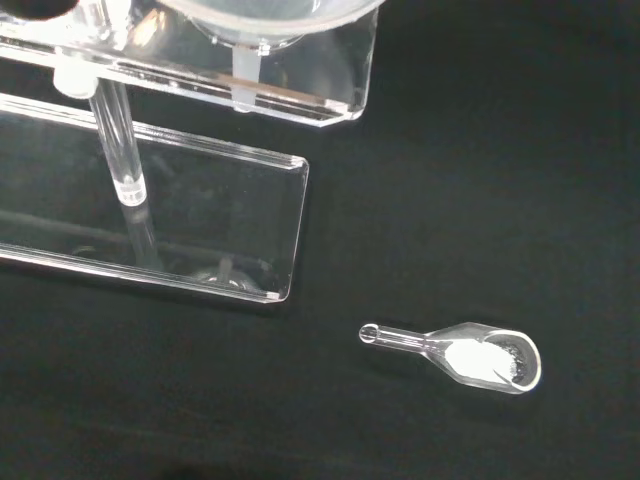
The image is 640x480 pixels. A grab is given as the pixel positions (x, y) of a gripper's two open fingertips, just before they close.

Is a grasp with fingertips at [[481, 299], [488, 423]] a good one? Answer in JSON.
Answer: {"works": true}

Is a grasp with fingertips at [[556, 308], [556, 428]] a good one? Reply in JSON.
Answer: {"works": false, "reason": "misses"}

